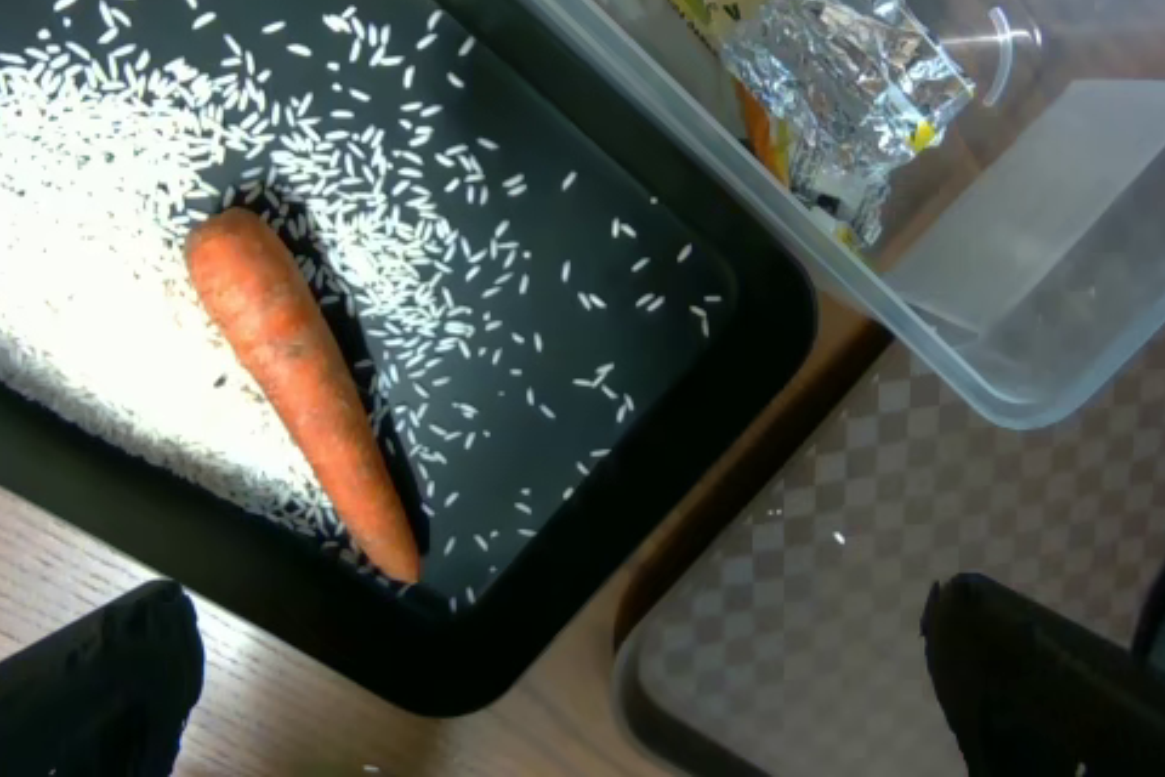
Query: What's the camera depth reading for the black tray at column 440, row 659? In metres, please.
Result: 0.283 m
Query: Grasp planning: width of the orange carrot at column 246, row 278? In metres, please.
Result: 0.024 m
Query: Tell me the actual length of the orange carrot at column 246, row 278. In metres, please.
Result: 0.133 m
